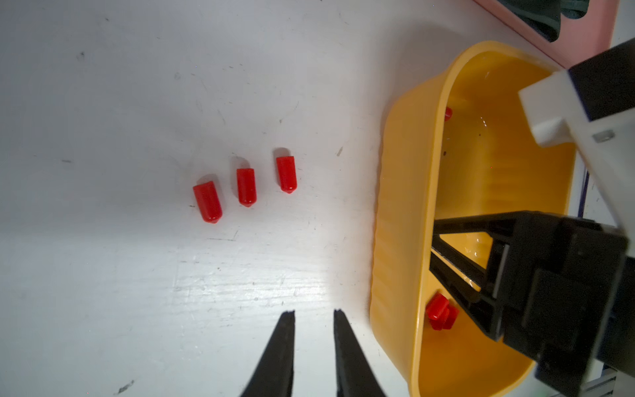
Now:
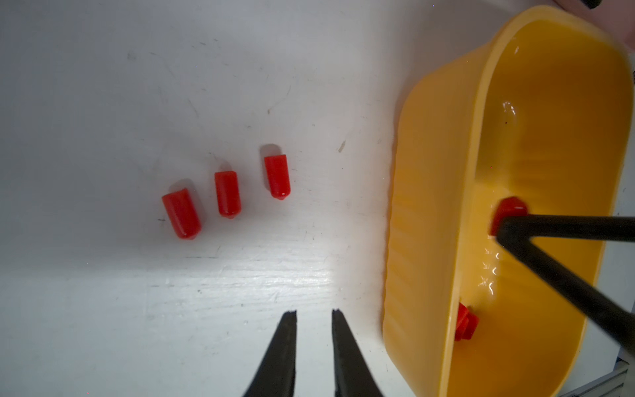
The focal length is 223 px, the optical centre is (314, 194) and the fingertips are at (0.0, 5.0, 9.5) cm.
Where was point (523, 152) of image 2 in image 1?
[495, 161]
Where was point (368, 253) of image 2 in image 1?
[361, 245]
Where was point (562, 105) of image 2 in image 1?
[523, 120]
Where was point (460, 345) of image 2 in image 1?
[440, 334]
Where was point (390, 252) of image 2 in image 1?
[376, 243]
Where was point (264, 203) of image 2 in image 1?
[274, 196]
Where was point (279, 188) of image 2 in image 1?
[287, 184]
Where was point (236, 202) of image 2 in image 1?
[252, 194]
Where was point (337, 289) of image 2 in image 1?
[334, 275]
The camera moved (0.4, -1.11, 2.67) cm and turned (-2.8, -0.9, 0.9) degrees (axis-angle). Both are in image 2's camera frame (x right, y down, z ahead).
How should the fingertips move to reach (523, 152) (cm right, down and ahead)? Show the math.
Same point in image 1: (495, 161)
Lens distortion: small
Without the rotation = (495, 161) rotated by (2.8, 0.9, -0.9) degrees = (502, 146)
Parallax in x = 502 - 523 = -21 px
Pixels from centre = 502 - 314 = 188 px
Depth = (focal length * move right - pixels from centre * move ahead) / parallax = (223 * 0.4 - 188 * 2.67) / (-21) = (89.2 - 501.96) / (-21) = -412.76 / (-21) = 19.7 cm
Right of the camera: about 18.6 cm
Down from the camera: about -3.5 cm
Offset = (right, down, depth) - fingertips = (18.6, -3.5, 19.7) - (0.0, 5.0, 9.5) = (18.6, -8.5, 10.2) cm
Between the fingers? no
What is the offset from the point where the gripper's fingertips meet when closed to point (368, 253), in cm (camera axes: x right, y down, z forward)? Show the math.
Same point in image 1: (361, 245)
Lens distortion: small
Without the rotation = (361, 245) rotated by (2.8, 0.9, -0.9) degrees = (365, 233)
Parallax in y = 233 - 253 = -20 px
Pixels from centre = 233 - 194 = 39 px
Depth = (focal length * move down - pixels from centre * move ahead) / parallax = (223 * (-1.11) - 39 * 2.67) / (-20) = (-247.53 - 104.13) / (-20) = -351.66 / (-20) = 17.6 cm
Right of the camera: about 4.2 cm
Down from the camera: about 4.4 cm
Offset = (right, down, depth) - fingertips = (4.2, 4.4, 17.6) - (0.0, 5.0, 9.5) = (4.2, -0.6, 8.1) cm
Between the fingers? no
